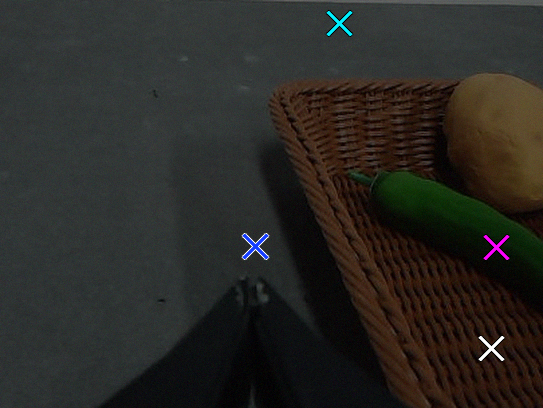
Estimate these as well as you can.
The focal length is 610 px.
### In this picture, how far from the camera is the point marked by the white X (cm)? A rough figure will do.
28 cm or so.

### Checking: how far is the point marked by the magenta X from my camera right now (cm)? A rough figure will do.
It's roughly 31 cm from the lens.

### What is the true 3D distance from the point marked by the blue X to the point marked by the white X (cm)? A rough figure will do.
Looks like 13 cm.

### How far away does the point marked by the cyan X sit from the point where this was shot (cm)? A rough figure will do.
Approximately 70 cm.

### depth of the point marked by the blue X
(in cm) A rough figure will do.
It's 35 cm away.

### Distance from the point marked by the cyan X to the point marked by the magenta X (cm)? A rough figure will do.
Close to 45 cm.

